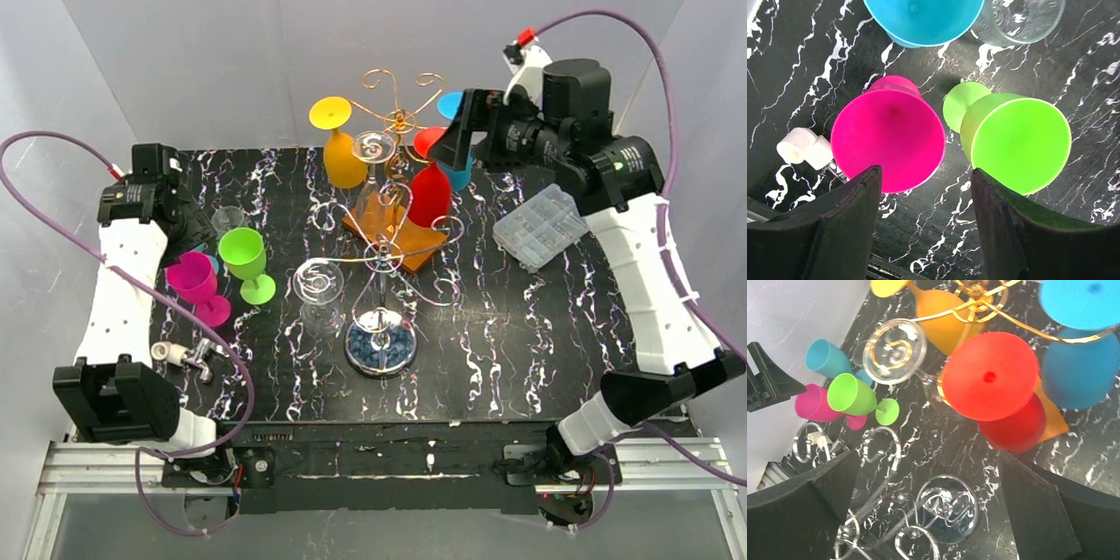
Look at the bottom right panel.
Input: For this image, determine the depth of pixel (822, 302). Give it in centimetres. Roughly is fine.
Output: 78
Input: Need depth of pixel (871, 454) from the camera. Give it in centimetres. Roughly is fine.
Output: 66
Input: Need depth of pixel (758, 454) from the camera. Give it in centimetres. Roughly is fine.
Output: 79
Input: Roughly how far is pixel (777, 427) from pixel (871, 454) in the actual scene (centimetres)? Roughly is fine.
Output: 37
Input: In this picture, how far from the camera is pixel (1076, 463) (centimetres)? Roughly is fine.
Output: 46
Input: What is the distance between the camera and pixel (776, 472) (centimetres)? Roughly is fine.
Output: 81
